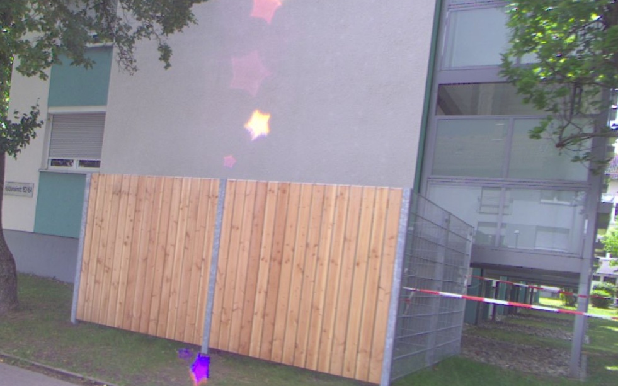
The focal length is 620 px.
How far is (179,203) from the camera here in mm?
7295

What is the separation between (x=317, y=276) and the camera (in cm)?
651

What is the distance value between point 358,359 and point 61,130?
990 centimetres

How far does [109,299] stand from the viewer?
752 centimetres

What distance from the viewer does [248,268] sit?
6.84m

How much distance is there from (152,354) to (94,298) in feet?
5.05

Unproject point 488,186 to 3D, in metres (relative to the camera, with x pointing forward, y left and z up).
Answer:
(10.05, -2.66, 0.07)

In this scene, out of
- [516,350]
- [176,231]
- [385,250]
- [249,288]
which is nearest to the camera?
[385,250]

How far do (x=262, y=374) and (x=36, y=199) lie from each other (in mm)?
9131

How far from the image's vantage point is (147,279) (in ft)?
24.1

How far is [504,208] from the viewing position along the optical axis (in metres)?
9.94

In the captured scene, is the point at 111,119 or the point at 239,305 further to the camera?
the point at 111,119

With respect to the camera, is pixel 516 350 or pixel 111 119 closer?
pixel 516 350

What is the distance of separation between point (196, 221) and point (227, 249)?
1.75ft

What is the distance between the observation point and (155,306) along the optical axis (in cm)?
723

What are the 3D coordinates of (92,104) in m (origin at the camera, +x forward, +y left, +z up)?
(13.01, 4.62, 1.84)

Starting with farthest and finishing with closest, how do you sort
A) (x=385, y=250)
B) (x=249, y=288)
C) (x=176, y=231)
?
(x=176, y=231) > (x=249, y=288) > (x=385, y=250)

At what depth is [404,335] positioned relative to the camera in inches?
249

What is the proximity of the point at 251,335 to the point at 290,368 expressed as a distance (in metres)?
0.59

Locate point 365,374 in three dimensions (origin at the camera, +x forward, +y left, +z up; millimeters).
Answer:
(6175, -557, -1732)

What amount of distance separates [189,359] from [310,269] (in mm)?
1635

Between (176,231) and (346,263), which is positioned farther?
(176,231)

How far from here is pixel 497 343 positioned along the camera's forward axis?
12675 millimetres
